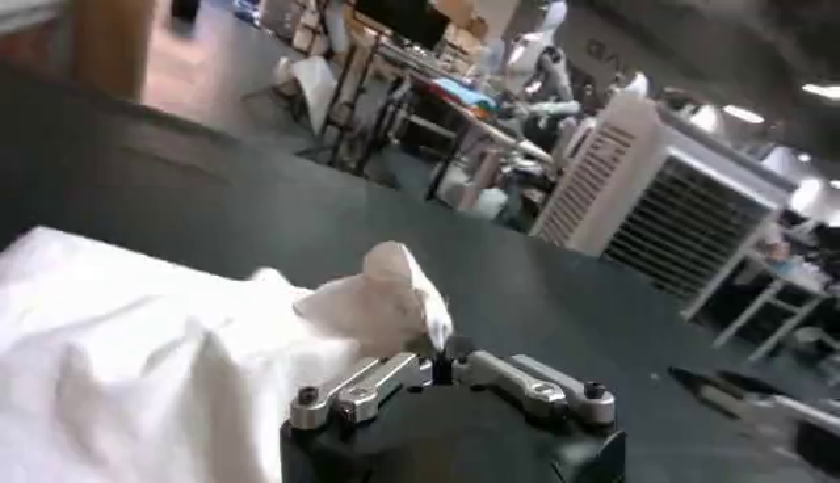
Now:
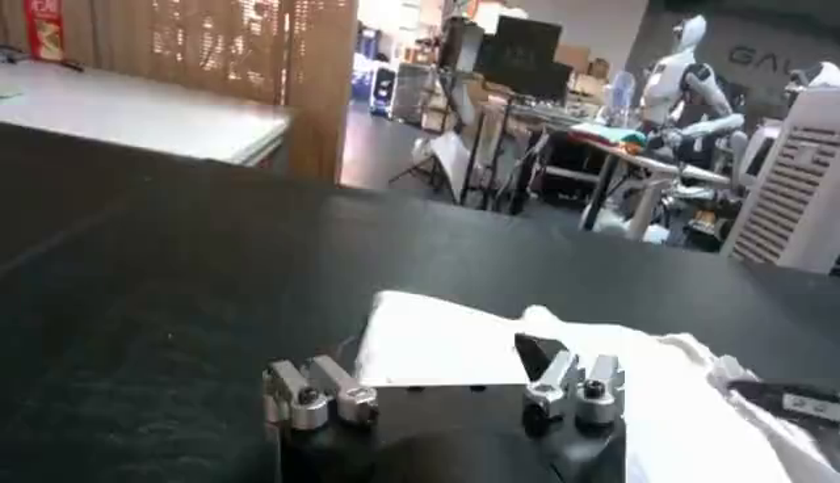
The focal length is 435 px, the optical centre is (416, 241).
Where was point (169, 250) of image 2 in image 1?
out of view
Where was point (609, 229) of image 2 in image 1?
[455, 186]
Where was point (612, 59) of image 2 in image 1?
[491, 21]
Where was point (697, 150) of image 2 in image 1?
[541, 127]
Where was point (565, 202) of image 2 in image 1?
[422, 154]
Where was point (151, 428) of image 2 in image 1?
out of view
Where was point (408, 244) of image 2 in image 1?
[162, 180]
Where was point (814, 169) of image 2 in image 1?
[610, 164]
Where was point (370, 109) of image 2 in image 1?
[233, 9]
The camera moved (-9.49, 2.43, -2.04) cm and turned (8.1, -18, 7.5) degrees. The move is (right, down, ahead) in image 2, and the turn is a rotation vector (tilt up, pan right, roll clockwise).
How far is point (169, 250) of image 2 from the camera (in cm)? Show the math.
In image 1: out of view, so can't triangulate
Depth by eye ≈ 37.5 cm
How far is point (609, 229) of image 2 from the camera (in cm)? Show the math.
In image 1: (455, 186)
Lens distortion: small
With the camera's turn undone = (455, 186) rotated by (-8.1, 18, -7.5) degrees = (596, 232)
Disparity in x = 596 - 609 = -13 px
Pixels from centre = 596 - 416 = 180 px
Depth = (focal length × move right - pixels from centre × move ahead) / disparity = (435 × (-9.49) - 180 × (-2.04)) / (-13) = (-4128.15 - (-367.2)) / (-13) = -3760.95 / (-13) = 289.3 cm
